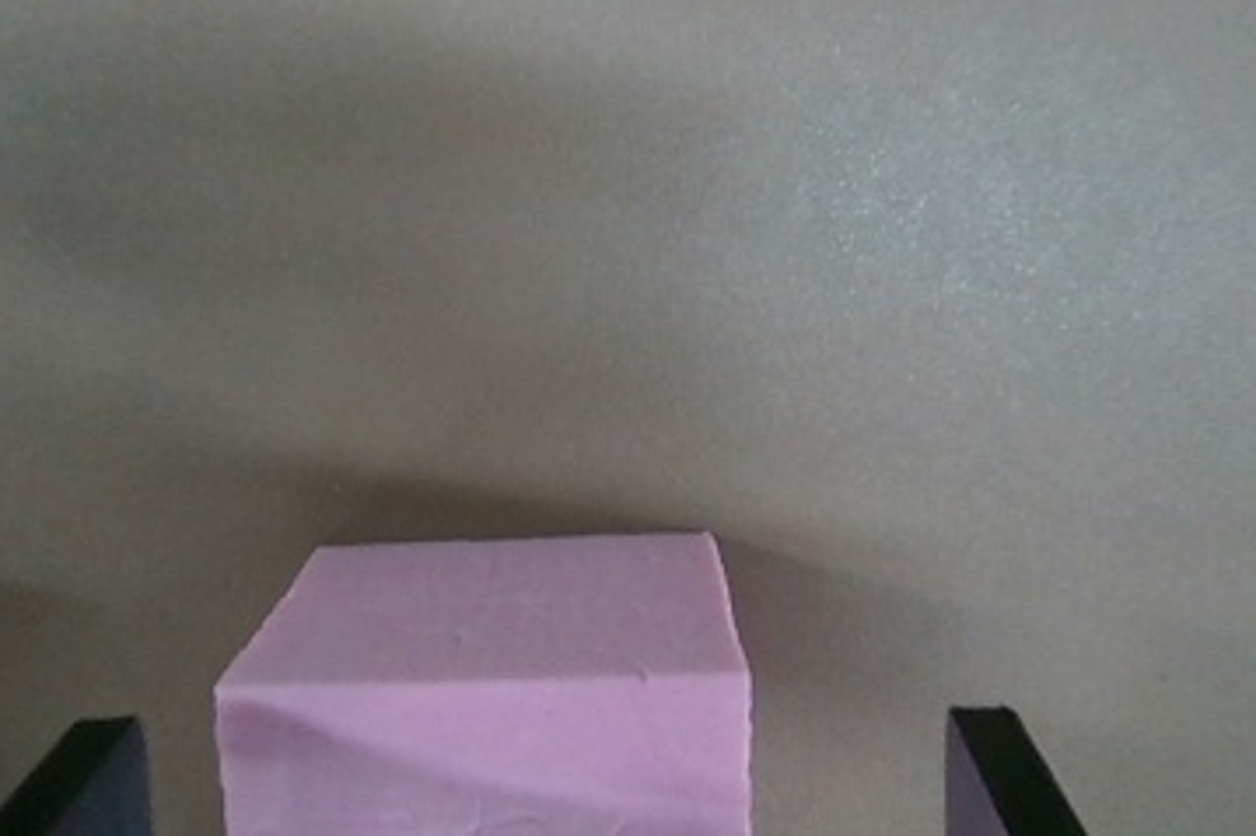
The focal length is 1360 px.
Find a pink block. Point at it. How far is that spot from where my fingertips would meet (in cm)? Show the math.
Where the fingertips would meet: at (548, 736), depth ≈ 16.4 cm
Pink block: at (484, 743), depth ≈ 14.9 cm
Forward = object depth - fingertip depth = 14.9 - 16.4 = -1.5 cm
Right of the fingertips ≈ -0.6 cm
Down from the fingertips ≈ -0.4 cm
Total distance = √(forward² + right² + down²) = √((-1.5)² + (-0.6)² + (-0.4)²) = 1.7 cm
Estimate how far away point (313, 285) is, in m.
0.209
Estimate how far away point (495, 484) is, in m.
0.211
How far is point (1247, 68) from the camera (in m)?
0.210
